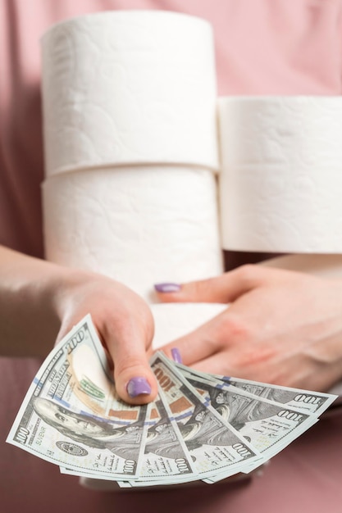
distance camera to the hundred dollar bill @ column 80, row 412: 21.7 inches.
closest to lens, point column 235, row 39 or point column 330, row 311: Point column 330, row 311.
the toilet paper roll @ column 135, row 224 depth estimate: 27.1 inches.
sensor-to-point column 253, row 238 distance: 28.2 inches.
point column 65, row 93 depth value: 27.6 inches.
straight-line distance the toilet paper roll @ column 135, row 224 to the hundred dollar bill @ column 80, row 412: 6.7 inches.
